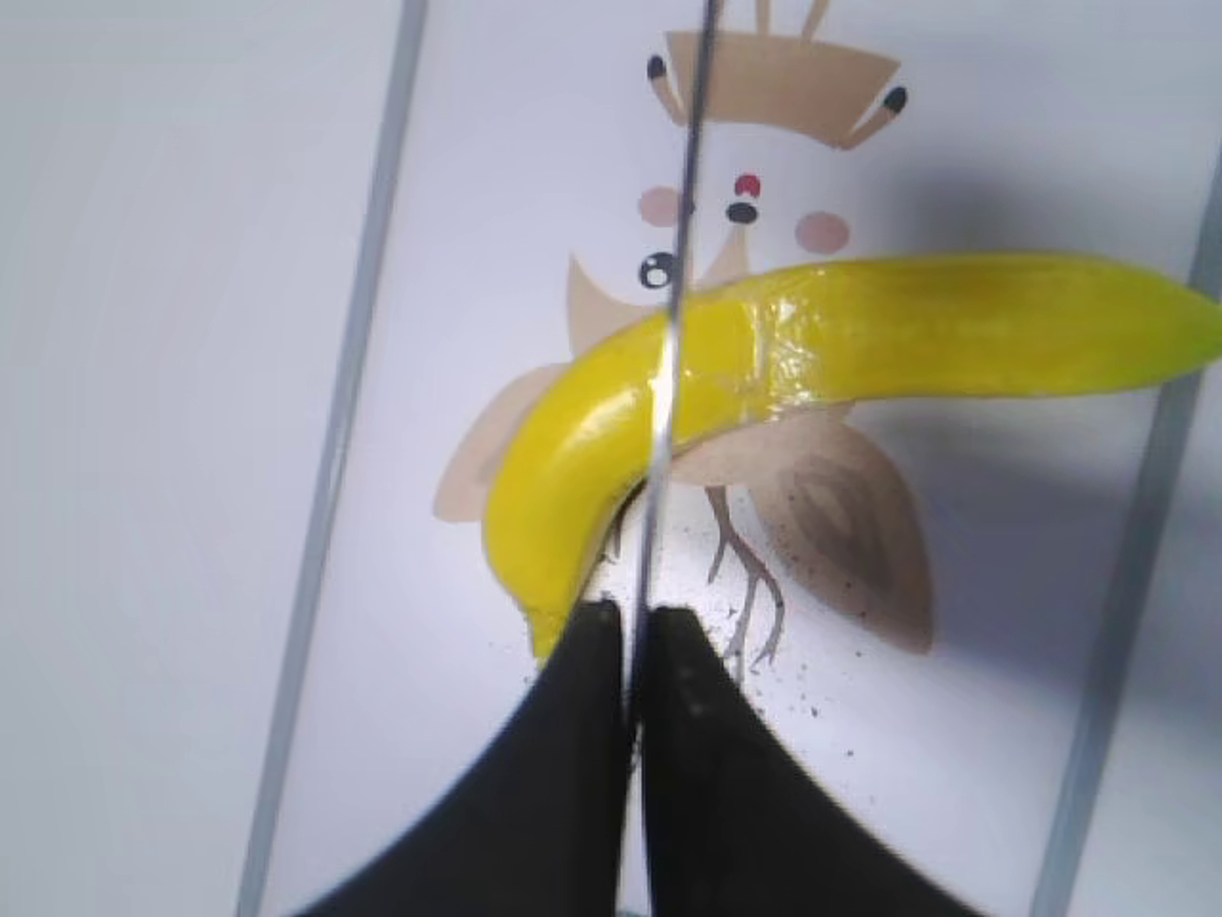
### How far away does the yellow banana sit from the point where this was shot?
Somewhere near 22.1 cm.

